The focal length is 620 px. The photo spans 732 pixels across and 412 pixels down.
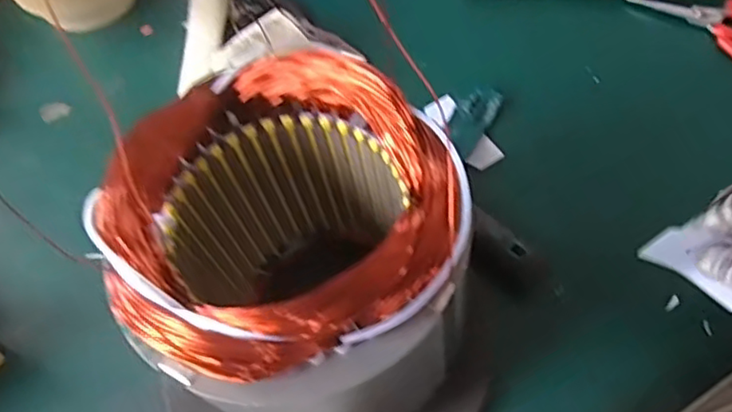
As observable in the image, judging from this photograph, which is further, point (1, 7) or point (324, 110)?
point (1, 7)

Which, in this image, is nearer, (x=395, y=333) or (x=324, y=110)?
(x=395, y=333)

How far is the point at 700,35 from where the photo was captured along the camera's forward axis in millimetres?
476

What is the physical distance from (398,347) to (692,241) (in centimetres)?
17.2

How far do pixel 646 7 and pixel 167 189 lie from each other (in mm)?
412

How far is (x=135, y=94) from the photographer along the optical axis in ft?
1.719

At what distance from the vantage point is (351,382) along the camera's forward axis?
24.6cm

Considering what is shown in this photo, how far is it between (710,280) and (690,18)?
10.60 inches

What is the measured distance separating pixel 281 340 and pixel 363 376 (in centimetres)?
3.8

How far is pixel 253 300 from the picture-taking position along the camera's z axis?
0.385 meters

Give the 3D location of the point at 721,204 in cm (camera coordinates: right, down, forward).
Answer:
(18.0, -0.1, 29.9)

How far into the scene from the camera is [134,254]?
9.39 inches

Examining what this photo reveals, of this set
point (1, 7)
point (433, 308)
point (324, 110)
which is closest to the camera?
point (433, 308)

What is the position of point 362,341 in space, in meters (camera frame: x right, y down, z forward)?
(-0.001, 0.053, 0.242)

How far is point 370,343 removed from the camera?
0.246 metres

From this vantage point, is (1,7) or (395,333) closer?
(395,333)

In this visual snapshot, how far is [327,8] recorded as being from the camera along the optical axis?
0.545 metres

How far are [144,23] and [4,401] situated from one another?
1.071 feet

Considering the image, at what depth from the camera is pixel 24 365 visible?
42.6 centimetres

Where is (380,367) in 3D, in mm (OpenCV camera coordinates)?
(6, 66, 249)

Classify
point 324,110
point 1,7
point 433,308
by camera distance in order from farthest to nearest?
point 1,7
point 324,110
point 433,308

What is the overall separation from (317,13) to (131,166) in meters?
0.326

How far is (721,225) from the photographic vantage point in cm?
29.6
